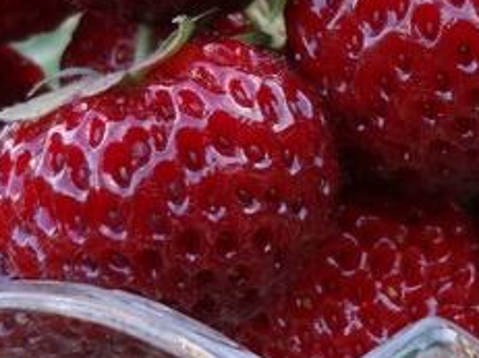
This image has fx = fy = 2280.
The straight-line distance between the strawberry stem @ (102,79) and the ripe red strawberry @ (473,38) is 0.038 metres.
